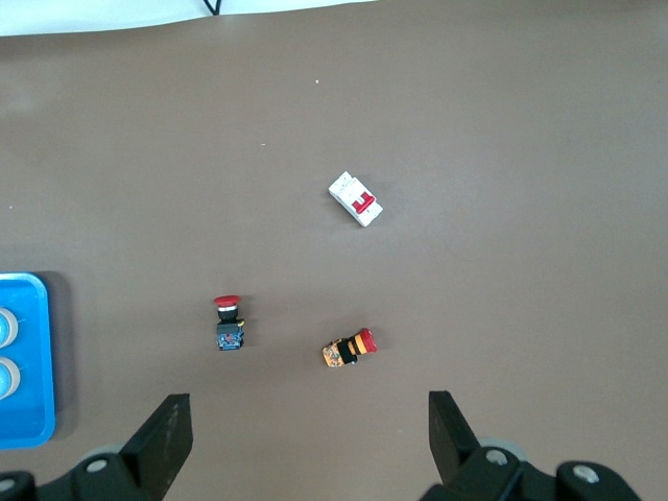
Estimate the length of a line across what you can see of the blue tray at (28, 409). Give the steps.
Physical span ≈ 25.6 cm
Edge pixels: (27, 273), (27, 446)
Span in the image = 446 - 273 = 173 px
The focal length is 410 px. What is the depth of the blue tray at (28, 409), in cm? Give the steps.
Depth = focal length * physical span / span in the image = 410 * 25.6 / 173 = 60.7 cm
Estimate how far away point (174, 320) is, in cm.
62.6
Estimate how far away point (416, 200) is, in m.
0.624
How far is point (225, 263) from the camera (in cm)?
62.5
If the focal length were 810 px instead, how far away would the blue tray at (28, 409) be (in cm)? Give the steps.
Depth = focal length * physical span / span in the image = 810 * 25.6 / 173 = 119.9 cm
